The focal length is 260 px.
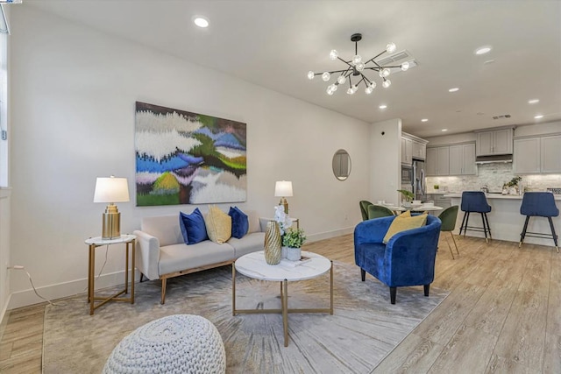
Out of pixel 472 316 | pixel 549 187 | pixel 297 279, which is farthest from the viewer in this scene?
pixel 549 187

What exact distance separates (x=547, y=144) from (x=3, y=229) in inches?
396

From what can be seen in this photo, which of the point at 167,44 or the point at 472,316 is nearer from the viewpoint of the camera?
the point at 472,316

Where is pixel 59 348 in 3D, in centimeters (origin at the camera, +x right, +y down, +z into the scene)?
(-157, 115, 184)

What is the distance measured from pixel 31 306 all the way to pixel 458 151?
385 inches

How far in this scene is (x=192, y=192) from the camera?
11.7 ft

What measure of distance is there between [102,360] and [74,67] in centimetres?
280

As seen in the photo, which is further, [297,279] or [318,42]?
[318,42]

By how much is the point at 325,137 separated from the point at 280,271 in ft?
13.6

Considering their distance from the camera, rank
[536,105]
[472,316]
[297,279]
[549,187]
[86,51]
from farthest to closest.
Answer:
[549,187]
[536,105]
[86,51]
[472,316]
[297,279]

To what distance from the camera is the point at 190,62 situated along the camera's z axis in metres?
3.59

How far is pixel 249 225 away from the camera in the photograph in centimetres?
384

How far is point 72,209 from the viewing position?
2711 mm

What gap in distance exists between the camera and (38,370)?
1.63 metres

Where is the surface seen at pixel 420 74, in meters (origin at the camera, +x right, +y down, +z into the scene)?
(2.11, -1.69, 3.90)

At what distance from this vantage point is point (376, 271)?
272 centimetres

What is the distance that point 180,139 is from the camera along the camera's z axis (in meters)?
3.44

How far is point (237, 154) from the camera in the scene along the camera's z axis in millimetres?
4062

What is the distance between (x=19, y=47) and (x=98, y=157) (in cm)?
117

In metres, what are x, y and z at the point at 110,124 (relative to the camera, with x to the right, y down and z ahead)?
(-1.92, -0.71, 2.94)

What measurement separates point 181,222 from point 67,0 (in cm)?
242

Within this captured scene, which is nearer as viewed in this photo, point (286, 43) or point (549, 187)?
point (286, 43)

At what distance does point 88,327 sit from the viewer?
2111 mm
